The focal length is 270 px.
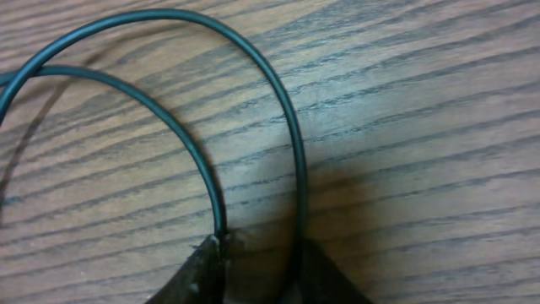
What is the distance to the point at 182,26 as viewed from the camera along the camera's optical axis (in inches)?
4.49

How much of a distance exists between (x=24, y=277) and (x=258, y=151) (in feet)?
0.378

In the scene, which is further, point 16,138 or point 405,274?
point 16,138

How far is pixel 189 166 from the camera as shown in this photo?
0.357ft

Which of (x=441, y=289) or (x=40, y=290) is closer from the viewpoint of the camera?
(x=441, y=289)

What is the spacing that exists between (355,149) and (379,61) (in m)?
0.034

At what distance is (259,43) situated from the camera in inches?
4.26

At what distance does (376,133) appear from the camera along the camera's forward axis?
9.9 centimetres

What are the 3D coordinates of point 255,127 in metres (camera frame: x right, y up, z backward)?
(-0.005, 0.009, -0.106)

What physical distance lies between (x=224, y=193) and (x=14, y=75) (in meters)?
0.102

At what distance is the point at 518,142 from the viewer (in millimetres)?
91

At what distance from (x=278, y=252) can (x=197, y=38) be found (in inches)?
3.58

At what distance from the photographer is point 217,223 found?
10.3cm

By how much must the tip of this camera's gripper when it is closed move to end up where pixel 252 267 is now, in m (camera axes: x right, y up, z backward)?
(-0.005, -0.008, -0.007)

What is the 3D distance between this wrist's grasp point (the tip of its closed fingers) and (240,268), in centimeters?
1.5

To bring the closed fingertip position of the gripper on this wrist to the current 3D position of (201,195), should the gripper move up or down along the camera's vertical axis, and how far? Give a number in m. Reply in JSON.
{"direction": "up", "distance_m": 0.017}

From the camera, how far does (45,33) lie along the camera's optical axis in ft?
0.409

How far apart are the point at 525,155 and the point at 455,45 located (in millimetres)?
44

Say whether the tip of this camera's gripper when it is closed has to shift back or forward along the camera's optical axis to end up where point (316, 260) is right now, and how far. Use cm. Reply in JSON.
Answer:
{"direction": "back", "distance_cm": 2.1}

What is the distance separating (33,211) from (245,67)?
0.111 m

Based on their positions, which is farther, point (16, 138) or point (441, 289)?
point (16, 138)

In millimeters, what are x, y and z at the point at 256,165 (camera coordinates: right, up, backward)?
(-4, -6, -105)

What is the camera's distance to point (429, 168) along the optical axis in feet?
0.312

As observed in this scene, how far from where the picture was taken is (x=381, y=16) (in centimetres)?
10.2

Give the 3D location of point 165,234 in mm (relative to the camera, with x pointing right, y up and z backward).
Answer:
(-40, -33, -108)
